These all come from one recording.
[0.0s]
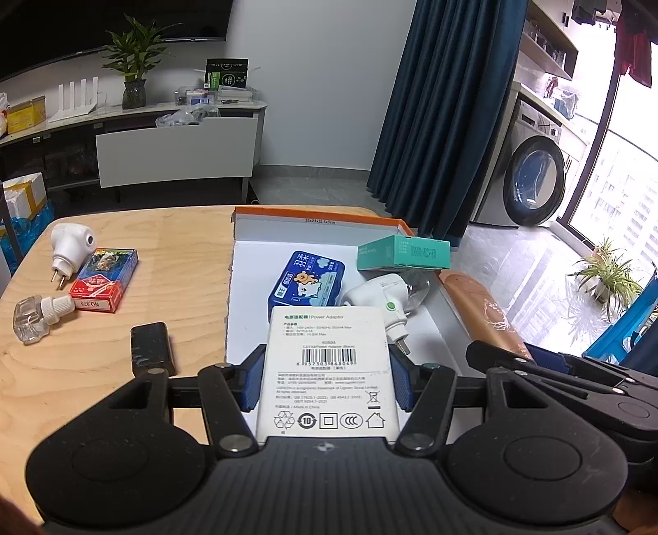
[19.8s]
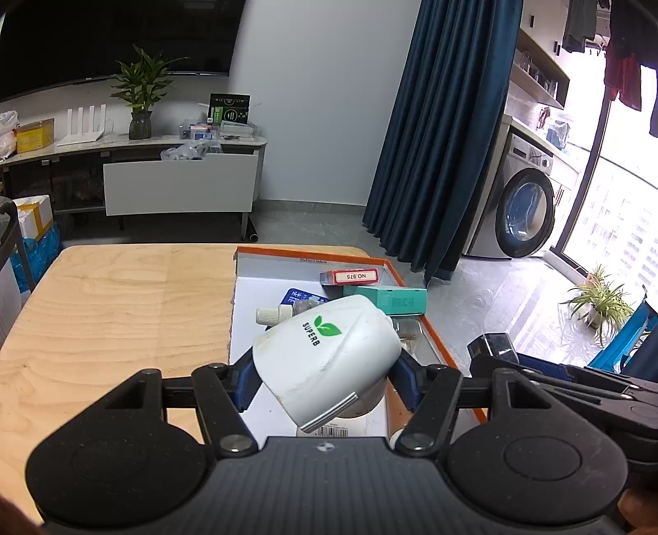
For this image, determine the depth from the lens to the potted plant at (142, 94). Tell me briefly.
Approximately 91.8 cm.

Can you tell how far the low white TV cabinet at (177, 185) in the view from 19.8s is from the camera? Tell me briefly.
I'd say 100.7 cm.

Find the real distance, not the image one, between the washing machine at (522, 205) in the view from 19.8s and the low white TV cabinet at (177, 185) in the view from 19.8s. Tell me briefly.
Somewhere around 173.9 cm.

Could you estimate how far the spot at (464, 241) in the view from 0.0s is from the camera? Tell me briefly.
Maybe 148.0 cm.

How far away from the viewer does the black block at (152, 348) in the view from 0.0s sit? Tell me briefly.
It's roughly 21.4 cm from the lens.

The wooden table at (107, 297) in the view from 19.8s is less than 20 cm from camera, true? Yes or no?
no

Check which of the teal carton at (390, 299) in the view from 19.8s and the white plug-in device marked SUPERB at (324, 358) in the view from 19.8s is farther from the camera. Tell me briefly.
The teal carton is further.

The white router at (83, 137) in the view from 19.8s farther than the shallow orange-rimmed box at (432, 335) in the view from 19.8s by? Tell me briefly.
Estimated 61.2 cm.

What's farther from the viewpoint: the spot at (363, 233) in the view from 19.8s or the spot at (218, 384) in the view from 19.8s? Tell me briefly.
It's the spot at (363, 233) in the view from 19.8s.

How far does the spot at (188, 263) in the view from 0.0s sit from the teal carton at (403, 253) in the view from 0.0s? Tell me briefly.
Looks like 24.5 cm.

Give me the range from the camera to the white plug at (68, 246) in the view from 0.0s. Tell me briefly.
25.7 cm or so.

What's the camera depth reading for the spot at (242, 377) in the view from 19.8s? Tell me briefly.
The depth is 11.1 cm.

